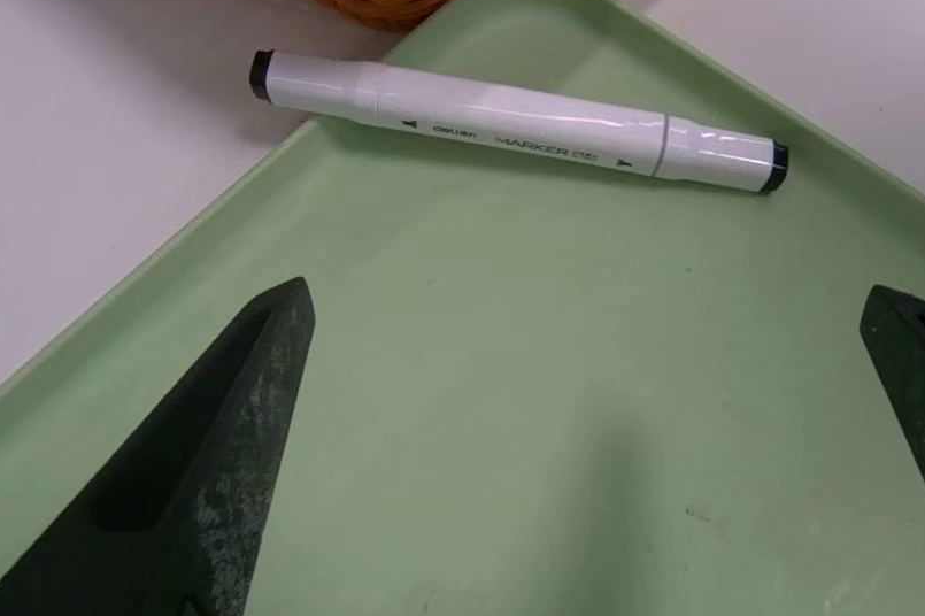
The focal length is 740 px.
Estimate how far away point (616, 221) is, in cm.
21.5
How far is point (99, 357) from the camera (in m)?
0.200
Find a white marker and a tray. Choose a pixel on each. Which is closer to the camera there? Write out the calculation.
White marker: pixel (617, 137), depth ≈ 20.4 cm
Tray: pixel (607, 531), depth ≈ 18.3 cm
Depths: 18.3 < 20.4
Answer: tray
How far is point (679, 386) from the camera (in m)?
0.197
